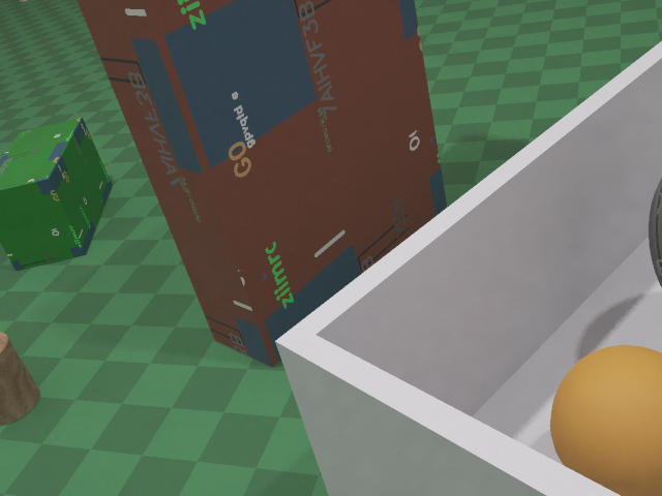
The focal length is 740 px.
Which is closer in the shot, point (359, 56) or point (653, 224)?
point (653, 224)

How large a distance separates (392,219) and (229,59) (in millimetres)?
186

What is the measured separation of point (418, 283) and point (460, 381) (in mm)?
75

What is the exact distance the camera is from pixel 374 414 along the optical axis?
262 mm

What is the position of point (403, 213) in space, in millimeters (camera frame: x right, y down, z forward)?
(52, -25, 533)

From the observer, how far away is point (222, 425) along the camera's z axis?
1.418 feet

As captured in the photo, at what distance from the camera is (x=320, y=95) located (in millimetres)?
442

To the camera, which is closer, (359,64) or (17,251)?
(359,64)

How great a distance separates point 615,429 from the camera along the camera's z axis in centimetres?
29.3

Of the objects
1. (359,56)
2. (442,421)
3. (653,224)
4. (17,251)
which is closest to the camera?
(442,421)

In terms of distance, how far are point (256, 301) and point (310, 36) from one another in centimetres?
15.7

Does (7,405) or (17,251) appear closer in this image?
(7,405)

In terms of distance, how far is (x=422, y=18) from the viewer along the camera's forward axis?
971 millimetres

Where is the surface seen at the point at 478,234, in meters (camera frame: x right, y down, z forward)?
(0.069, -0.007, 0.349)

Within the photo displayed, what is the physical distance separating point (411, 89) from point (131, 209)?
313 mm

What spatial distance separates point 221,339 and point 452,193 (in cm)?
22.1

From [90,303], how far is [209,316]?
0.459 ft

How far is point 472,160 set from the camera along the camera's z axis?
2.056 feet

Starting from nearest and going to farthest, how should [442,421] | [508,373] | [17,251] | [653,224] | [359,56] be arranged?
[442,421] → [653,224] → [508,373] → [359,56] → [17,251]

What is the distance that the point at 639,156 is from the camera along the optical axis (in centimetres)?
44.4

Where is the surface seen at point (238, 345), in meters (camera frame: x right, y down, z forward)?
(-0.060, 0.063, 0.479)

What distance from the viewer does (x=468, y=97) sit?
0.734m

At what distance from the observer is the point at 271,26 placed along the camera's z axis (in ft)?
1.317
